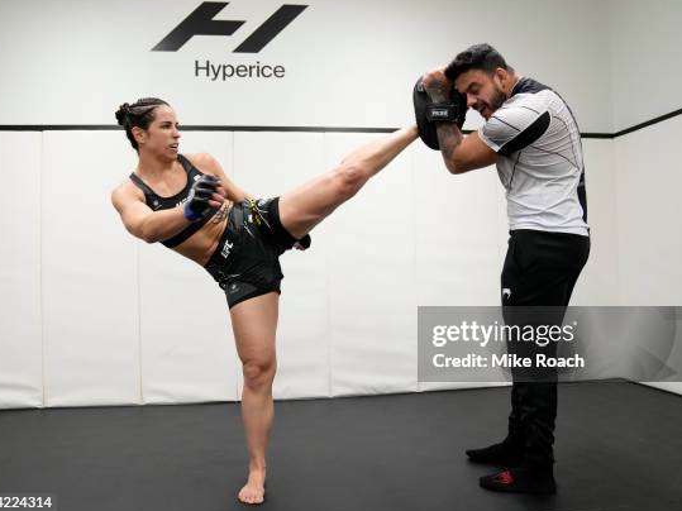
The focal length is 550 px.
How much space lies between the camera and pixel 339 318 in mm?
3659

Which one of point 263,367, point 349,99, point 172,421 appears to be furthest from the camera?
point 349,99

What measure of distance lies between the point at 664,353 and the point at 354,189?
108 inches

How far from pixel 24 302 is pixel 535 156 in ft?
10.5

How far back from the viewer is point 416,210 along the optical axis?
3.75 meters

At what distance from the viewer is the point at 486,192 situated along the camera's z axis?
382 cm

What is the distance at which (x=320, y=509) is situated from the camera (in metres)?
1.99

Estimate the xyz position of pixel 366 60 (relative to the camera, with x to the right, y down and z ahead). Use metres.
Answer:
(0.17, -1.34, 3.77)

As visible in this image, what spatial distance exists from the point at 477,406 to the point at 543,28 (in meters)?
2.71

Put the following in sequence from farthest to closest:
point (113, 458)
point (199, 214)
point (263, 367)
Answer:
1. point (113, 458)
2. point (263, 367)
3. point (199, 214)

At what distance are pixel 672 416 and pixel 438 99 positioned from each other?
2.29 metres

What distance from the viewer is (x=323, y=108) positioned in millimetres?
3717

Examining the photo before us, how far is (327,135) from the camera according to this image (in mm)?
3685

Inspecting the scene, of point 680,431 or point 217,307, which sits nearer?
point 680,431

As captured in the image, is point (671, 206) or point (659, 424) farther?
point (671, 206)

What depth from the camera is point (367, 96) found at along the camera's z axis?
12.3 feet

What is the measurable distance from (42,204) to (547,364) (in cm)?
314

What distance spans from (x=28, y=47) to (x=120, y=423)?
246cm

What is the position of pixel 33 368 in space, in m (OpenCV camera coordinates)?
(-1.95, 0.72, 3.51)

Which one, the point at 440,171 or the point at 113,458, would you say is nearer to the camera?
the point at 113,458

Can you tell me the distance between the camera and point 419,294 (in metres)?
3.73

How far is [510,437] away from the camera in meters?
2.32

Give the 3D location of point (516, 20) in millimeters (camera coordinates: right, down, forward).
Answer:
(1259, -1680, 3910)
